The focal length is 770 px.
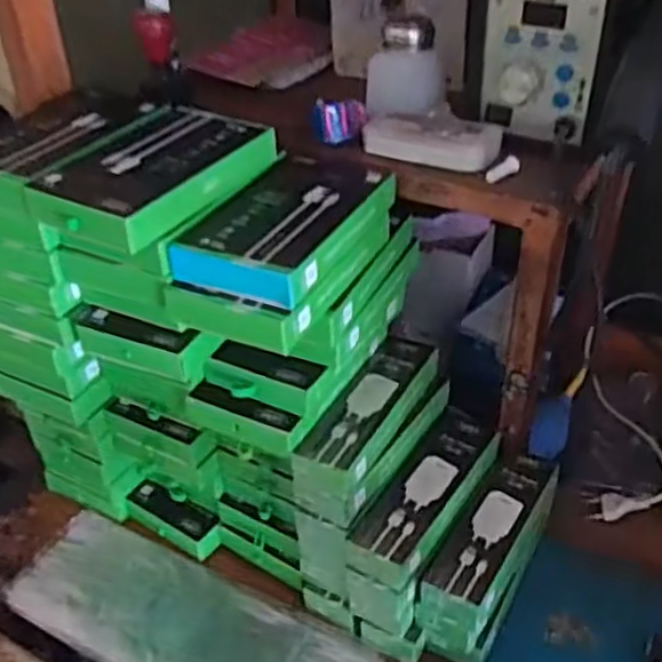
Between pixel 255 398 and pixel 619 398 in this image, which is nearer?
pixel 255 398

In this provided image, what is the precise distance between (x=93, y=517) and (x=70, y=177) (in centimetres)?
32.0

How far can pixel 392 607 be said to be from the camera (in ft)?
1.793

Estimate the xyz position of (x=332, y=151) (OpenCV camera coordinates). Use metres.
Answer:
(0.001, -0.136, 0.589)

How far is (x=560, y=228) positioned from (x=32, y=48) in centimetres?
41.9

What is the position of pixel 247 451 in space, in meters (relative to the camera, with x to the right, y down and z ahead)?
(-0.061, 0.088, 0.568)

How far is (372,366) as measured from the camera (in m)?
0.626

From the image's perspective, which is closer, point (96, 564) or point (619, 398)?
point (96, 564)

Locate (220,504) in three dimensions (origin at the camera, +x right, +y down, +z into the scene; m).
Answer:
(-0.093, 0.146, 0.648)

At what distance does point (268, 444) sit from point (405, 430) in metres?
0.113

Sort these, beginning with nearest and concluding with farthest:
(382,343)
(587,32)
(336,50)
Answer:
(587,32) < (382,343) < (336,50)

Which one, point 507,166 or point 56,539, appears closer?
point 507,166

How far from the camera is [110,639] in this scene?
0.590m

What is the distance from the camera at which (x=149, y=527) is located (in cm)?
66.6

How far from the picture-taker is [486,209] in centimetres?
54.3

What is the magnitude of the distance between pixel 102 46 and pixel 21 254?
47.9 centimetres

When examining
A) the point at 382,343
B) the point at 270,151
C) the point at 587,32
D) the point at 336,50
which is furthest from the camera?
the point at 336,50

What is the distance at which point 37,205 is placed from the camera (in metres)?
0.493

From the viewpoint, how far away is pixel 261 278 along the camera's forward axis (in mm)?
473

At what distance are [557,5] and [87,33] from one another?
59.8 cm

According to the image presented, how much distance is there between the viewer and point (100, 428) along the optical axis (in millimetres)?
624

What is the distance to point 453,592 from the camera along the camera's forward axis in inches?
21.11

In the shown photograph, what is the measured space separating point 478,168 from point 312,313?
0.546 ft
